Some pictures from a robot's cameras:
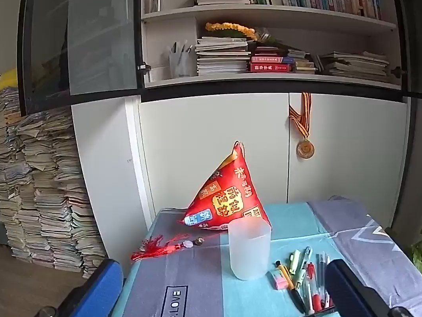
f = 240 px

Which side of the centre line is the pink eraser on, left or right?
right
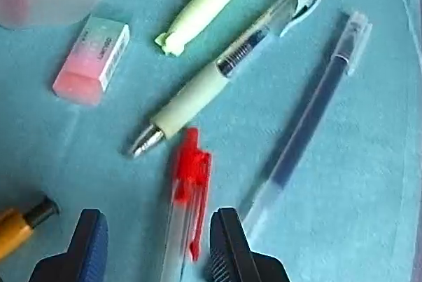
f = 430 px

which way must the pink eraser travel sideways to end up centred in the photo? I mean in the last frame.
right
